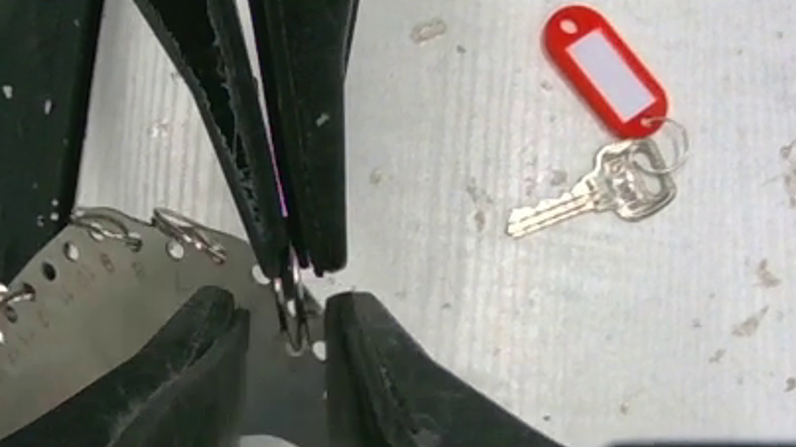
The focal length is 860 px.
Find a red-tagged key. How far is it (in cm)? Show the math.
Location: (605, 73)
Endpoints: (556, 12), (654, 130)
Size in the image = √((654 - 556)² + (130 - 12)²) = 153 px
Real size ≈ 4.9 cm
Depth = focal length · real size / size in the image = 860 · 4.9 / 153 = 27.5 cm
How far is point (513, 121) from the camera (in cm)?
27.2
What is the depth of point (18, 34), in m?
0.29
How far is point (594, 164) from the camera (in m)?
0.27
